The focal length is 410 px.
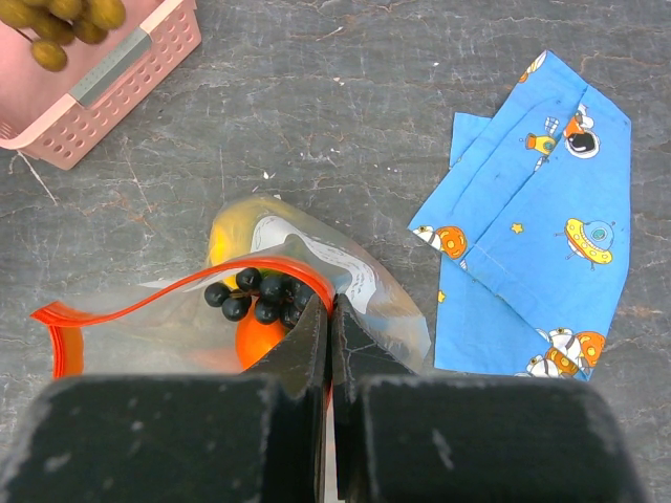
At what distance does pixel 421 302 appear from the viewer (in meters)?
0.403

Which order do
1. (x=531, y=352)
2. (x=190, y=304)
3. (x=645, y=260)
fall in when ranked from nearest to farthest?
(x=190, y=304), (x=531, y=352), (x=645, y=260)

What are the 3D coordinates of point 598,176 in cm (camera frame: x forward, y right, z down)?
(41.4, 26.8, -7.8)

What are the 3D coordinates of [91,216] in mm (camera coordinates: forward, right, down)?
(389, -233, -35)

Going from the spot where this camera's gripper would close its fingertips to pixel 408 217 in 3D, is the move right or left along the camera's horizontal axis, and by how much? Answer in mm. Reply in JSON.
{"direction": "right", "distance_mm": 76}

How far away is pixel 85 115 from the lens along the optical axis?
0.351m

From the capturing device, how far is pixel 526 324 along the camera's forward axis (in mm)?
406

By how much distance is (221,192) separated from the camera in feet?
1.321

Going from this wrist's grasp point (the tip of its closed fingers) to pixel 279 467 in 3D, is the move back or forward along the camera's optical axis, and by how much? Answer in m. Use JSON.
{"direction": "back", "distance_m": 0.106}

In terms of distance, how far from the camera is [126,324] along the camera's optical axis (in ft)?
1.226

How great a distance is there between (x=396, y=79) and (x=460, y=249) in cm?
19.4

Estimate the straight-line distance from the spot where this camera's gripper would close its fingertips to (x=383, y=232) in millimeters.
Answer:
268

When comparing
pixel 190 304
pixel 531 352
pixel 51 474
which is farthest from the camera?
pixel 531 352

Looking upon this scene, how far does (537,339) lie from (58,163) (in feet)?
1.592

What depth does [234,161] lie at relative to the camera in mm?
408

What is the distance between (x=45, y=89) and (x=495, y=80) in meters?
0.465

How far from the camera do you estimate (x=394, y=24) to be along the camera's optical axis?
44.5 centimetres

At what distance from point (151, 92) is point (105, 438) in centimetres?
45.2

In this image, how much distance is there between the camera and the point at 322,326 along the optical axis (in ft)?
0.367

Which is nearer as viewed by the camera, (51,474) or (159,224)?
(51,474)

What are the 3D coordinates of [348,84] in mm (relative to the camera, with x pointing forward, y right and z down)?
(430, 14, -178)

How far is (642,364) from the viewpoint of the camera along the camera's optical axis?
412 mm

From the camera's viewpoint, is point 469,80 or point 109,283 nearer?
point 109,283

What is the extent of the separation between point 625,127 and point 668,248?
13.8 centimetres

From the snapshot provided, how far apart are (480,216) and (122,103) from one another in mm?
366

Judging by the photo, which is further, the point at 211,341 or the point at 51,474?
the point at 211,341

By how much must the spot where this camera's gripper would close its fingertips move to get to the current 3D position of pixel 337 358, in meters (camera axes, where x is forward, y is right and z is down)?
(-0.059, 0.002, 0.007)
